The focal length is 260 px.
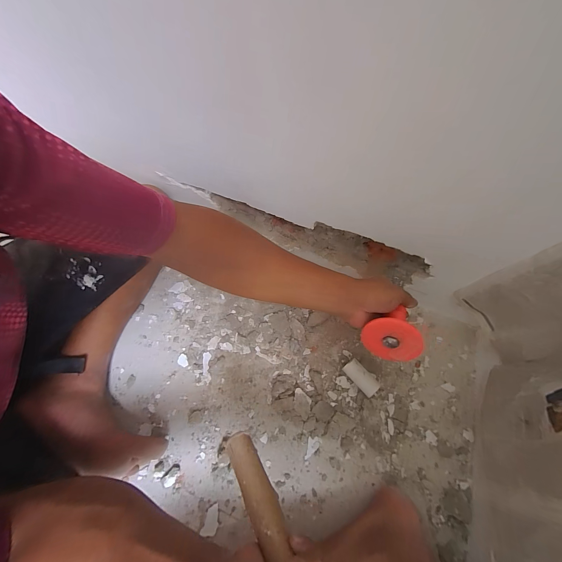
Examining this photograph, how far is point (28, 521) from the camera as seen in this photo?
0.245 metres

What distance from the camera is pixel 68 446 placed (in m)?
0.365

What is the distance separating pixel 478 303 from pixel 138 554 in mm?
551

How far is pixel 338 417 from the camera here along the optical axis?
0.449m

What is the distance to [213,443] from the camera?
1.412 ft

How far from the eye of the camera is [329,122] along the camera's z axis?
1.197ft

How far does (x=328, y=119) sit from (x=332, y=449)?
507 millimetres

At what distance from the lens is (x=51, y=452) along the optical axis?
0.353m

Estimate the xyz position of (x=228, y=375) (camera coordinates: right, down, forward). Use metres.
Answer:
(-0.097, 0.174, 0.480)

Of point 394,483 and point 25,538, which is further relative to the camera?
point 394,483

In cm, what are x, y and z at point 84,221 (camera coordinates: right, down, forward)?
(-15.9, -4.8, 21.2)

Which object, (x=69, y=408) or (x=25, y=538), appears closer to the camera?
(x=25, y=538)

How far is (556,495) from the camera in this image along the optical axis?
27.8 centimetres

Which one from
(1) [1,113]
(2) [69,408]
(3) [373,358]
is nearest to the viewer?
(1) [1,113]

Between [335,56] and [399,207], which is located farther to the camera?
[399,207]

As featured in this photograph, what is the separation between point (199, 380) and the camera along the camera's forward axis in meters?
0.471

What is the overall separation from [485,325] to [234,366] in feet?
1.497

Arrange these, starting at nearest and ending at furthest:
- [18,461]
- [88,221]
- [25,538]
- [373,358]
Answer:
[88,221]
[25,538]
[18,461]
[373,358]

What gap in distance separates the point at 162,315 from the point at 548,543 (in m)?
0.617

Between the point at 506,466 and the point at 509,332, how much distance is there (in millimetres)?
194

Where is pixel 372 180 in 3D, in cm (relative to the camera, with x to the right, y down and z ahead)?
(15.0, -16.5, 42.9)

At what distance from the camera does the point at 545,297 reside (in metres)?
0.362

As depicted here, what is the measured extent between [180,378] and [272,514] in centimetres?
30.4
